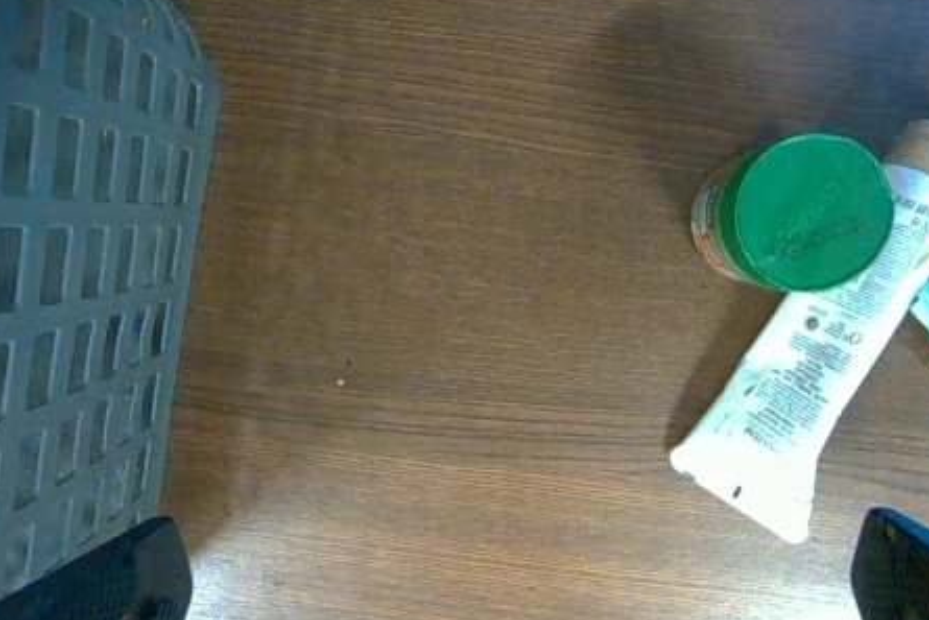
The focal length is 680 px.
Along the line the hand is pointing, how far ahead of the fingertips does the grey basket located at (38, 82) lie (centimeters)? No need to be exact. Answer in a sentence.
The fingertips would draw level with the grey basket located at (38, 82) after a forward move of 14 cm.

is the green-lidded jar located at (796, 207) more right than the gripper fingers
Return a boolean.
True

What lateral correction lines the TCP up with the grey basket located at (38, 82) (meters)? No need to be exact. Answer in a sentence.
To line the gripper up with the grey basket located at (38, 82), it needs to move 0.15 m to the left.

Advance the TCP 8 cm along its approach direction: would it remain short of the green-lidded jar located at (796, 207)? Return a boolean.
True

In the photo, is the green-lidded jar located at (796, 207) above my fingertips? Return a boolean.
True.

